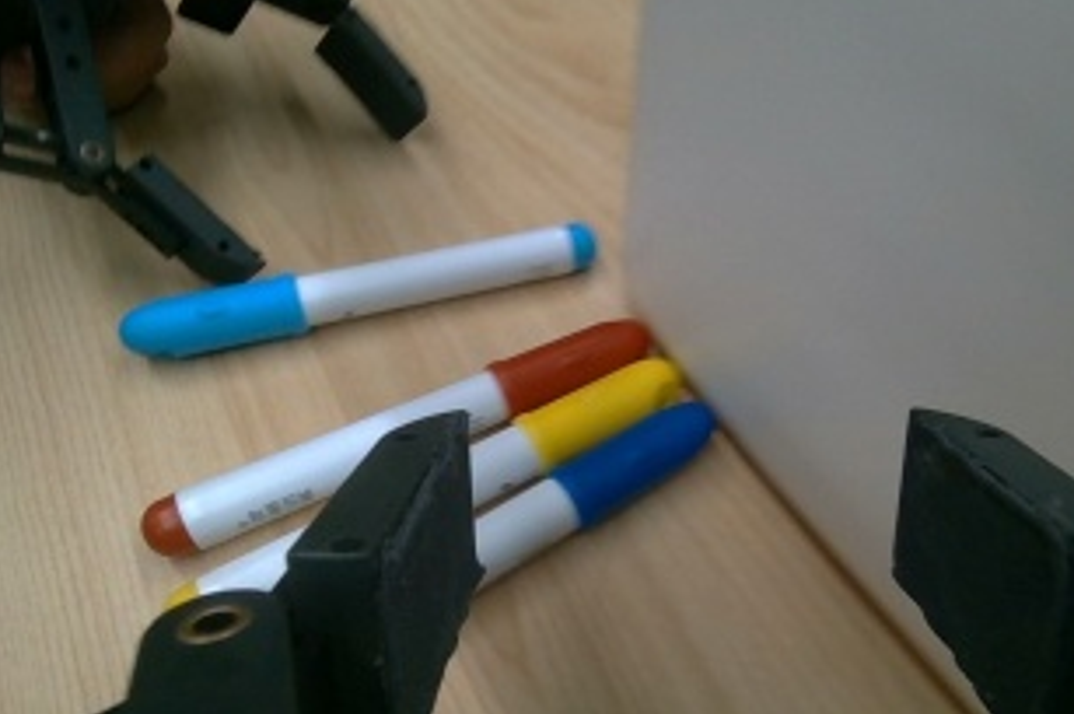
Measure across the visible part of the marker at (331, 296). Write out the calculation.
Real size ~ 13.4 cm
Opposite edges: (120, 337), (594, 246)
Apparent size = sqrt((594 - 120)**2 + (337 - 246)**2) = 483 px
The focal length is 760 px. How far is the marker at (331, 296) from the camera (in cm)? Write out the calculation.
Distance = focal length * real size / apparent size = 760 * 13.4 / 483 = 21.1 cm
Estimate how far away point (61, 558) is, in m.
0.180
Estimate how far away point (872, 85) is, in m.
0.111
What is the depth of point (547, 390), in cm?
20.5
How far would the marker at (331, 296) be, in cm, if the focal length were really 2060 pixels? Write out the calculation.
Distance = focal length * real size / apparent size = 2060 * 13.4 / 483 = 57.2 cm
